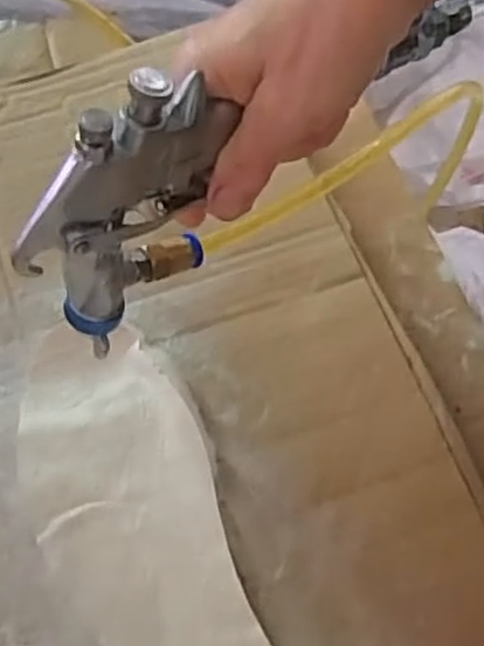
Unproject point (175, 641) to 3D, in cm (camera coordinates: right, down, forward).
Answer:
(-3.0, 14.6, 34.2)

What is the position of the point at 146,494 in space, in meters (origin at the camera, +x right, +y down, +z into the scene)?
(-0.047, 0.085, 0.374)

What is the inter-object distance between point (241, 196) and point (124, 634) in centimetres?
20.3

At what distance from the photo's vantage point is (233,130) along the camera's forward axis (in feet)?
0.99

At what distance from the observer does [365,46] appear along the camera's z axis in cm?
28.0

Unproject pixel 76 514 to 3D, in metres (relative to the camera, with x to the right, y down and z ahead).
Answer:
(-0.081, 0.094, 0.369)

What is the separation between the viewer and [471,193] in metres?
1.11

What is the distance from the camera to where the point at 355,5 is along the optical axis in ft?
0.89

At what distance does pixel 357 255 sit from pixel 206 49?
0.20m

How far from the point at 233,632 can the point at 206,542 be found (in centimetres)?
4.3

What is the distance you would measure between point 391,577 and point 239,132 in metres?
0.22

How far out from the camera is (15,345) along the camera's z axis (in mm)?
429

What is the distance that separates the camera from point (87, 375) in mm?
408

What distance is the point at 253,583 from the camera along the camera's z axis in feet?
1.21

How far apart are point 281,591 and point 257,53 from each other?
242 millimetres

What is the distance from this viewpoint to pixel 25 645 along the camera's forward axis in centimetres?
36.2

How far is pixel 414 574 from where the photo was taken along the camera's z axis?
1.234ft

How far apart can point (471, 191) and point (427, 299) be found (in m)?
0.69
